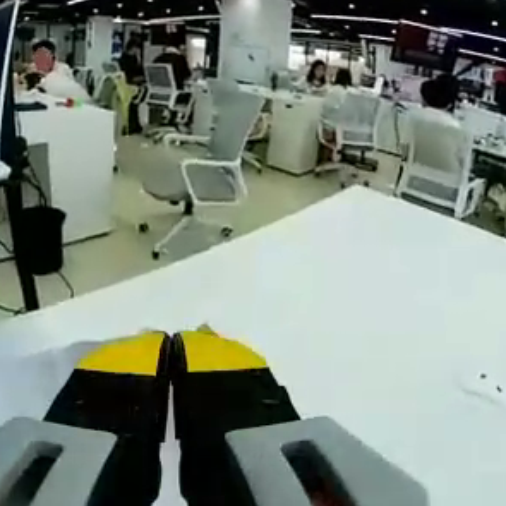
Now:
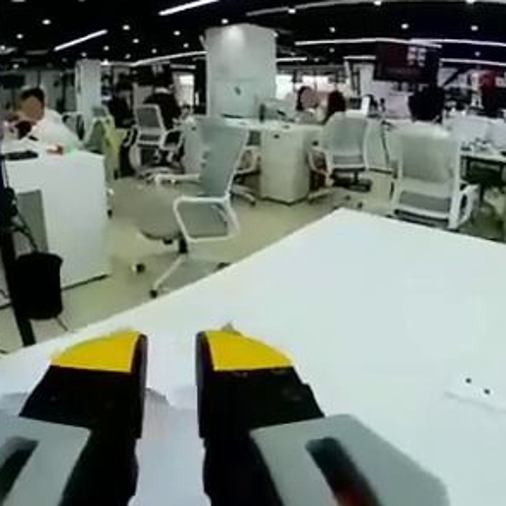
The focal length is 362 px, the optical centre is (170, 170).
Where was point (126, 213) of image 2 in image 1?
[131, 171]
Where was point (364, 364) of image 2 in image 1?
[382, 348]
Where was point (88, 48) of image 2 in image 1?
[101, 5]
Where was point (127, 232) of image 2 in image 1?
[132, 190]
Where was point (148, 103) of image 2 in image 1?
[159, 62]
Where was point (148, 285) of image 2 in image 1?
[150, 246]
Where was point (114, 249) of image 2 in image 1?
[117, 207]
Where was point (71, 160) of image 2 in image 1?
[80, 114]
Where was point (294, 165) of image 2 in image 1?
[303, 136]
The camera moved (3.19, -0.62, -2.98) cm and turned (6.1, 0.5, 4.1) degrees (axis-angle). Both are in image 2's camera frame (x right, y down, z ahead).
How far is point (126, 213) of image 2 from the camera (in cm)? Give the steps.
Same point in image 1: (131, 171)
Lens distortion: small
Corrected for the turn = (131, 171) rotated by (-6.1, -0.5, -4.1) degrees = (129, 213)
Parallax in x = 129 − 126 = 3 px, too small to triangulate
Estimated depth ≈ 330.7 cm
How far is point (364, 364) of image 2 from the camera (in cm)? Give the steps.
Same point in image 1: (382, 348)
Lens distortion: too large to triangulate
Estimated depth ≈ 36.4 cm
